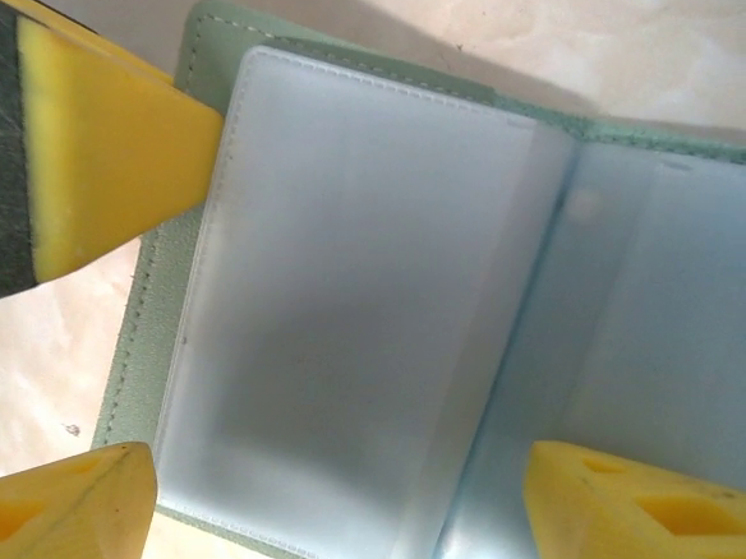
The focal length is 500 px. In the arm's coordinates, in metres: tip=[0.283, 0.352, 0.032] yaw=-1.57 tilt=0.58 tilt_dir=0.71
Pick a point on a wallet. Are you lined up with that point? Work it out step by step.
Wallet: pixel (432, 272)
Where the gripper would land: (351, 456)
Gap right in the picture ≈ 0.016 m
Gap up in the picture ≈ 0.036 m
Picture right, in the arm's axes = (cos(yaw), sin(yaw)) = (cos(-1.57), sin(-1.57)) = (0.001, -1.000)
Picture up, in the arm's axes = (-sin(yaw), cos(yaw)) = (1.000, 0.001)
Move = gap right * picture right + gap up * picture up = 0.016 * (0.001, -1.000) + 0.036 * (1.000, 0.001) = (0.036, -0.016) m
New position = tip + move = (0.283, 0.352) + (0.036, -0.016) = (0.319, 0.336) m
Distance to move = sqrt(0.036^2 + (-0.016)^2) = 0.039 m
Lined up (within 0.02 m)? 0.039 >= 0.02, so no
